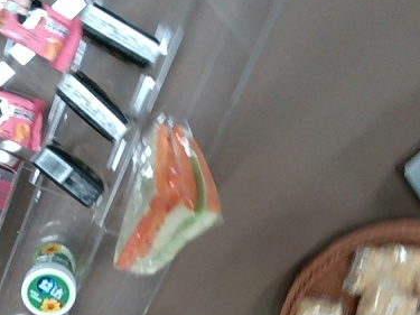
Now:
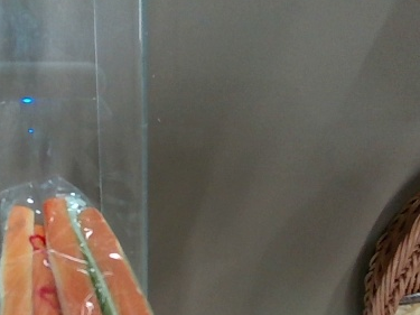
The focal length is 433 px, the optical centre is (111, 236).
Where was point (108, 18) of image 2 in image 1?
[218, 62]
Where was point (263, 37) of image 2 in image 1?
[294, 109]
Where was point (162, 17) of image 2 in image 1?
[246, 75]
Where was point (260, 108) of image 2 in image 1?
[276, 147]
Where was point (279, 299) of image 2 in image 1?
[240, 267]
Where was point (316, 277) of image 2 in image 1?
[267, 263]
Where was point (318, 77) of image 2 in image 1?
[314, 145]
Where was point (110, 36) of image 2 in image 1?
[215, 72]
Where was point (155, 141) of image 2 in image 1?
[212, 139]
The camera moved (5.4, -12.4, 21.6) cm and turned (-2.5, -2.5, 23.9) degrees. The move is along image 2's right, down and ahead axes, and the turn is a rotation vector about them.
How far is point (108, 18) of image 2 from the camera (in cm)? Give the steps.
In image 1: (218, 62)
Lens distortion: small
With the camera's turn undone = (218, 62) rotated by (2.5, 2.5, -23.9) degrees = (154, 5)
Disparity in x = 154 - 108 = 46 px
Pixels from centre = 154 - 111 = 43 px
Depth = (focal length * move right - pixels from centre * move ahead) / disparity = (433 * 5.4 - 43 * 21.6) / 46 = (2338.2 - 928.8) / 46 = 1409.4 / 46 = 30.6 cm
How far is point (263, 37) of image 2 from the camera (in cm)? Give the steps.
In image 1: (294, 109)
Lens distortion: small
With the camera's turn undone = (294, 109) rotated by (2.5, 2.5, -23.9) degrees = (246, 17)
Disparity in y = 17 - 37 = -20 px
Pixels from centre = 17 - 236 = -219 px
Depth = (focal length * move down - pixels from centre * move ahead) / disparity = (433 * (-12.4) - (-219) * 21.6) / (-20) = (-5369.2 - (-4730.4)) / (-20) = -638.8 / (-20) = 31.9 cm
